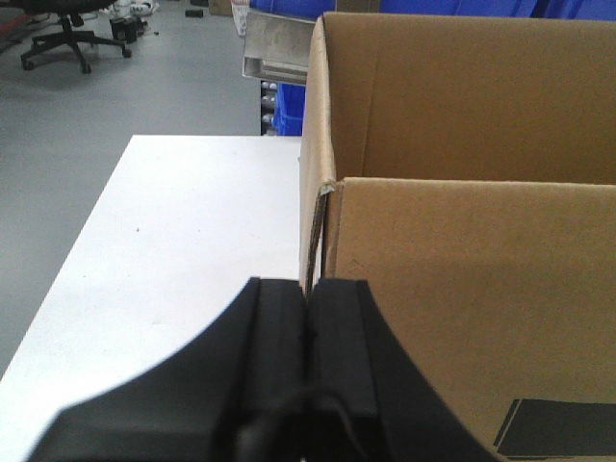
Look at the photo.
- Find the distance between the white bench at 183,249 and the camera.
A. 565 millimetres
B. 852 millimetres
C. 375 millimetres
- A. 565 millimetres
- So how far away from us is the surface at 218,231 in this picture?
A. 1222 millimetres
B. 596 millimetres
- B. 596 millimetres
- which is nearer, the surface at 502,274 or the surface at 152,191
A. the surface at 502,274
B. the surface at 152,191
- A. the surface at 502,274
